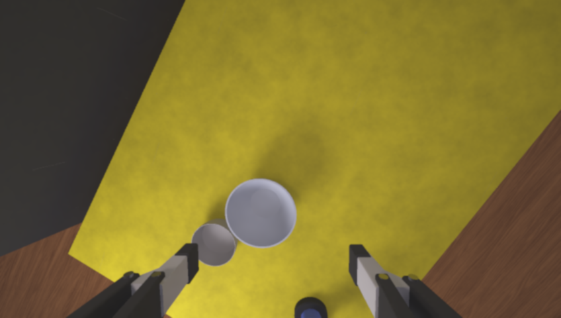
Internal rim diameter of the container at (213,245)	11.1 cm
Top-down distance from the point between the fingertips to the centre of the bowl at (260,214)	11.4 cm
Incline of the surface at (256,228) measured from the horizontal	55°
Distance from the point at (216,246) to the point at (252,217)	14.1 cm
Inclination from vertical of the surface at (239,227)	22°
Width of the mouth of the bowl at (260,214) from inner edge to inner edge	15.5 cm
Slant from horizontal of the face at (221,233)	0°
